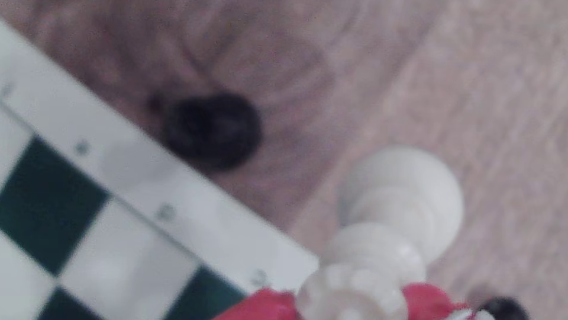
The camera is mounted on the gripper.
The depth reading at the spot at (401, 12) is 24 cm.
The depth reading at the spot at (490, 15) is 24 cm.
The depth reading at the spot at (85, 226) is 24 cm.
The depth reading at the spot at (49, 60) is 25 cm.
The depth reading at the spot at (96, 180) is 24 cm.
